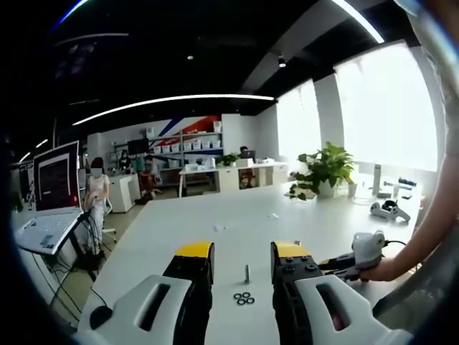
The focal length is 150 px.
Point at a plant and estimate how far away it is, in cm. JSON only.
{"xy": [230, 158], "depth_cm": 338.3}
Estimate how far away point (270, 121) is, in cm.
459.4
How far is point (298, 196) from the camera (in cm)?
92.9
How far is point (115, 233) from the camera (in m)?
1.73
